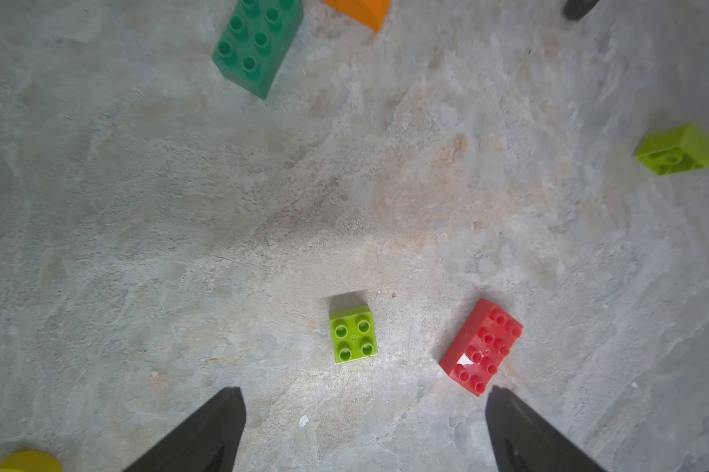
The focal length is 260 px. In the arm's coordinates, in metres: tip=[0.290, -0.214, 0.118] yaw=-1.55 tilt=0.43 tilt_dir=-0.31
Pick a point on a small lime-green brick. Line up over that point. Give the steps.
Small lime-green brick: pixel (353, 334)
Where the gripper would land: (348, 317)
Error right in the picture ≈ 0.004 m
Error up in the picture ≈ -0.011 m
Picture right, in the arm's axes = (cos(yaw), sin(yaw)) = (cos(-1.55), sin(-1.55)) = (0.021, -1.000)
Picture up, in the arm's axes = (-sin(yaw), cos(yaw)) = (1.000, 0.021)
Move = error right * picture right + error up * picture up = 0.004 * (0.021, -1.000) + (-0.011) * (1.000, 0.021) = (-0.011, -0.004) m
Target = tip + move = (0.290, -0.214) + (-0.011, -0.004) = (0.279, -0.218) m
Length of the move = sqrt((-0.011)^2 + (-0.004)^2) = 0.012 m
Lined up before the move (within 0.02 m)? 0.012 < 0.02, so yes
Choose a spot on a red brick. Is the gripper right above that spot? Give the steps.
Red brick: pixel (481, 347)
Where the gripper would land: (348, 317)
Error right in the picture ≈ 0.100 m
Error up in the picture ≈ -0.026 m
Picture right, in the arm's axes = (cos(yaw), sin(yaw)) = (cos(-1.55), sin(-1.55)) = (0.021, -1.000)
Picture up, in the arm's axes = (-sin(yaw), cos(yaw)) = (1.000, 0.021)
Move = error right * picture right + error up * picture up = 0.100 * (0.021, -1.000) + (-0.026) * (1.000, 0.021) = (-0.024, -0.101) m
Target = tip + move = (0.290, -0.214) + (-0.024, -0.101) = (0.266, -0.315) m
Length of the move = sqrt((-0.024)^2 + (-0.101)^2) = 0.104 m
Lined up (within 0.02 m)? 0.104 >= 0.02, so no
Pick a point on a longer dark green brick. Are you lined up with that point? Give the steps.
Longer dark green brick: pixel (259, 45)
Where the gripper would land: (348, 317)
Error right in the picture ≈ -0.053 m
Error up in the picture ≈ 0.164 m
Picture right, in the arm's axes = (cos(yaw), sin(yaw)) = (cos(-1.55), sin(-1.55)) = (0.021, -1.000)
Picture up, in the arm's axes = (-sin(yaw), cos(yaw)) = (1.000, 0.021)
Move = error right * picture right + error up * picture up = -0.053 * (0.021, -1.000) + 0.164 * (1.000, 0.021) = (0.163, 0.056) m
Target = tip + move = (0.290, -0.214) + (0.163, 0.056) = (0.453, -0.158) m
Length of the move = sqrt(0.163^2 + 0.056^2) = 0.172 m
Lined up (within 0.02 m)? 0.172 >= 0.02, so no
